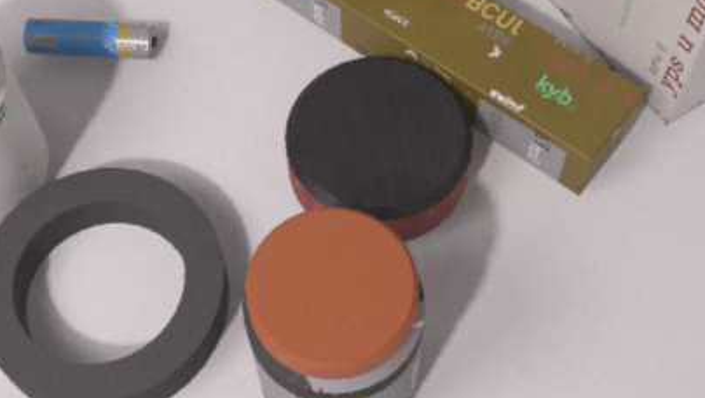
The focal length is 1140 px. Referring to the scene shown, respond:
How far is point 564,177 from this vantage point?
0.533 m

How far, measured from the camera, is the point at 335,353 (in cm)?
40.3

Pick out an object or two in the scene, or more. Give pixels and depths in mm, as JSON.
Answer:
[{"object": "battery", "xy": [89, 39], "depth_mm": 562}]

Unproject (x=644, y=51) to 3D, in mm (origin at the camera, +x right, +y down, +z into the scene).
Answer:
(134, -68, 535)

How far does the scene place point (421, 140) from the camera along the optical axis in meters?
0.513

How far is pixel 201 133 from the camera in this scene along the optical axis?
556 mm

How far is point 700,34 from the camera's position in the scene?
489mm

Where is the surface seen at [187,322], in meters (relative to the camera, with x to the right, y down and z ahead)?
(-0.070, 0.052, 0.488)

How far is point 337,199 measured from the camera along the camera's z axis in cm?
50.1

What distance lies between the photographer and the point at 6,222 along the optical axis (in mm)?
509

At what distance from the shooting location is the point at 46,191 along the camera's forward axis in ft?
1.693
